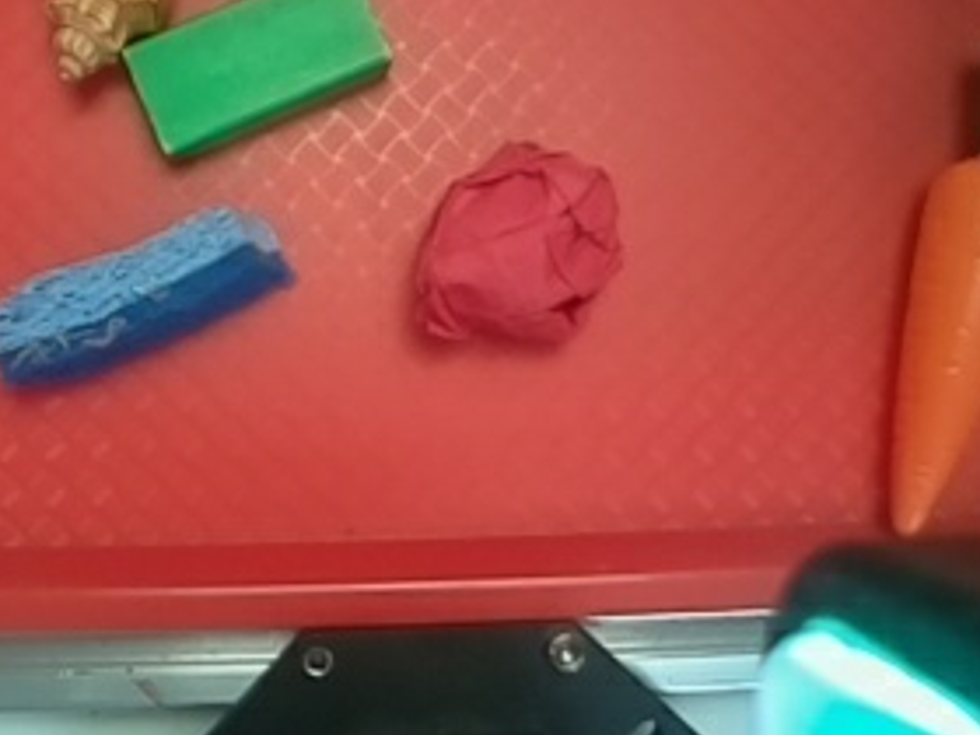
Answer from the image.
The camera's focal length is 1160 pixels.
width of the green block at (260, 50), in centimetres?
3.1 cm

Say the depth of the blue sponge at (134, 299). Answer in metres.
0.266 m

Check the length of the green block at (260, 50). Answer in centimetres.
6.1 cm

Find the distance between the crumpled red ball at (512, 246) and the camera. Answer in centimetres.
25.8 cm

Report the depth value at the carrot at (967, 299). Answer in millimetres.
275 mm

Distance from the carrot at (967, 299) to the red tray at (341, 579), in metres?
0.166 m

